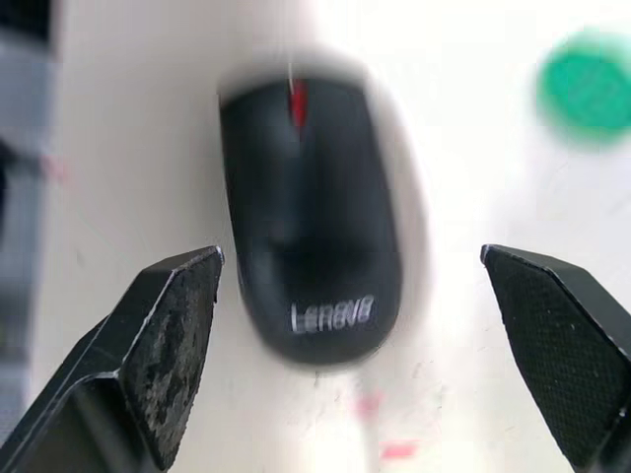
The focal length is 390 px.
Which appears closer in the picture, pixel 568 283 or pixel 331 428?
pixel 568 283

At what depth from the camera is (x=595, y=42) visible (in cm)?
17.8

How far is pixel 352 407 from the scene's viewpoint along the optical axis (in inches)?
5.90

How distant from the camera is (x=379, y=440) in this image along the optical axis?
14.8cm

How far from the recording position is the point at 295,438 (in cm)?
14.7

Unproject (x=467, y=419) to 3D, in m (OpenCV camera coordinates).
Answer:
(0.059, 0.072, 0.148)

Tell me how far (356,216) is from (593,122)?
124 mm

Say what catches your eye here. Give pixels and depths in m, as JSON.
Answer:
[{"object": "cover", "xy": [313, 247], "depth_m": 0.130}, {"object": "red wheel", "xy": [297, 103], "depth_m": 0.142}, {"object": "pale logo", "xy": [331, 315], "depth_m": 0.127}]

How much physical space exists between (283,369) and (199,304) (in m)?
0.08

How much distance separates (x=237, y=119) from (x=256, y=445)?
0.12 m

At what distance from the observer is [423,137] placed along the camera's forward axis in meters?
0.17

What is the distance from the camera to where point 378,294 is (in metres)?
0.13

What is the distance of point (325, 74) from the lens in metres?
0.15

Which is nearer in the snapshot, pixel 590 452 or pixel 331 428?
pixel 590 452

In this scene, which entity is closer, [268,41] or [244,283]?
[244,283]

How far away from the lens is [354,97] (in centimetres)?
15.0

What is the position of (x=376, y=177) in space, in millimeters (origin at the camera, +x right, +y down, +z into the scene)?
(22, -21, 145)

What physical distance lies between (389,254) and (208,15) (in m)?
0.14
